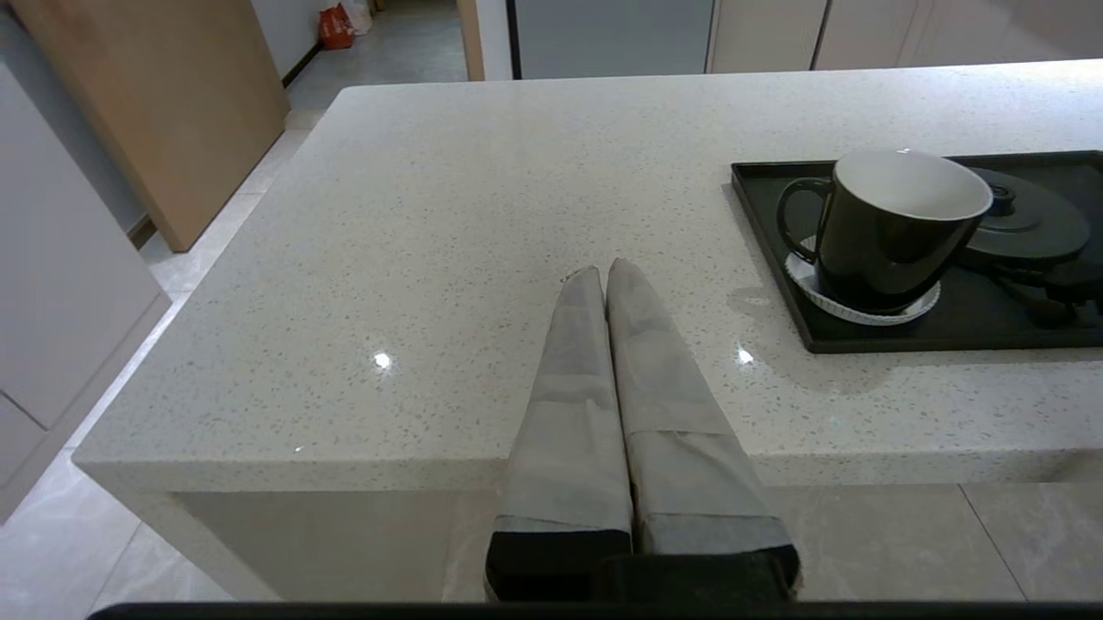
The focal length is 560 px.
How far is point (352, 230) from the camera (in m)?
0.521
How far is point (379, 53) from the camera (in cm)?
366.2
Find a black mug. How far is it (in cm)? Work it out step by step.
Pixel: (906, 199)
Edges: (843, 156), (937, 281)
Size in the image = sqrt((937 - 843)^2 + (281 - 156)^2) = 156 px
Real size ≈ 10.2 cm
Distance from the camera = focal length * real size / size in the image = 560 * 10.2 / 156 = 36.6 cm
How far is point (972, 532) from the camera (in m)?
1.138
